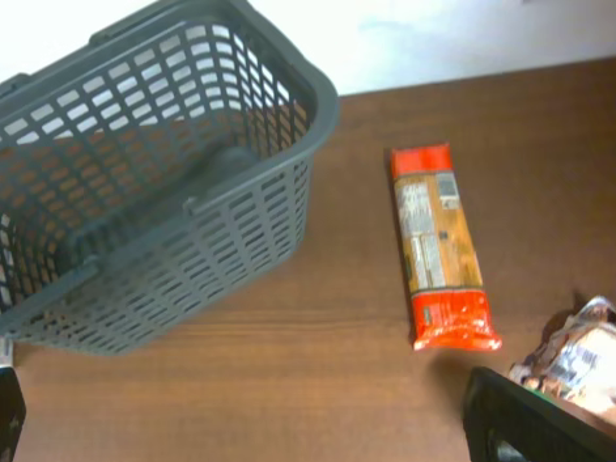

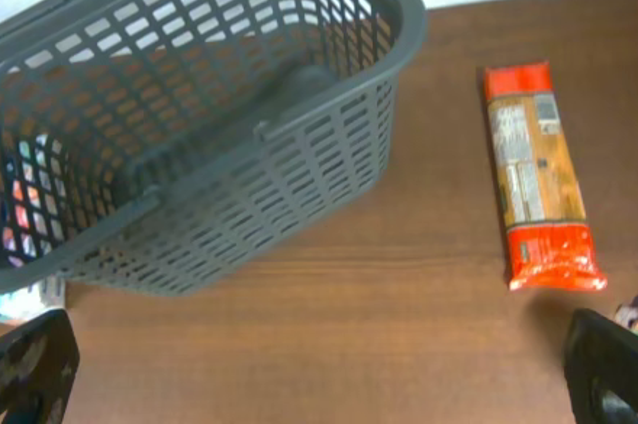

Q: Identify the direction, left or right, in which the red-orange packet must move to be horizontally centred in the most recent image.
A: left
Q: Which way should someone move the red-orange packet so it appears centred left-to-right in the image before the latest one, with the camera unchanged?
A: left
